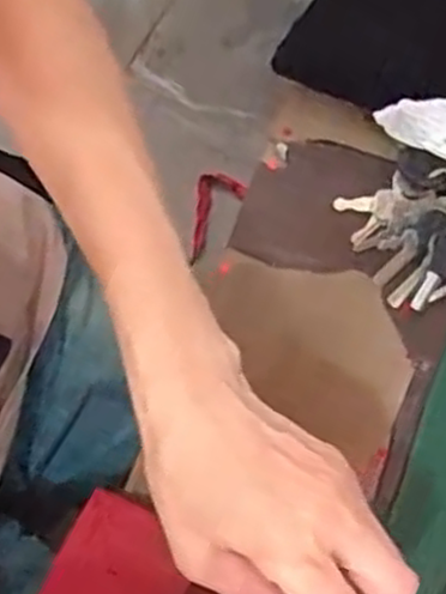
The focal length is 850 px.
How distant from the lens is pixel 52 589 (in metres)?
0.39

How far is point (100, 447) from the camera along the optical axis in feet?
1.76

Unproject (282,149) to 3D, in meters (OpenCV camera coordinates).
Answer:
(0.034, -0.082, 0.479)

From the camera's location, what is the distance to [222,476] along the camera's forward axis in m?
0.33

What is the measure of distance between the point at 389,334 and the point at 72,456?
219 millimetres

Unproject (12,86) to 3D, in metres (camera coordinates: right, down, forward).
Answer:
(-0.089, -0.090, 0.382)

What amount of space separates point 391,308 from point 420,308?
0.049ft

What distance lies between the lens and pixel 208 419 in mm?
340

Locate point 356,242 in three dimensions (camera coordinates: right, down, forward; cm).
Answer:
(7.2, -2.9, 45.7)

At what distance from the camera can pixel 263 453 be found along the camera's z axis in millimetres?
336

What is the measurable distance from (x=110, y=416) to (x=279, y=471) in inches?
8.61

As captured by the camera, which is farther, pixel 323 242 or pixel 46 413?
pixel 46 413

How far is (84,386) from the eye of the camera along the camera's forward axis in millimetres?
531

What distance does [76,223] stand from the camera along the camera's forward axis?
0.38 m

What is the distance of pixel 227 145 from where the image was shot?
1.05 m

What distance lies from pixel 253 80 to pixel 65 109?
0.73 m

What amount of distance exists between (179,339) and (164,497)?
6.4 cm

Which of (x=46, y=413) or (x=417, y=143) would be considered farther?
(x=46, y=413)

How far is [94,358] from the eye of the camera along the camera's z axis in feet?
1.75
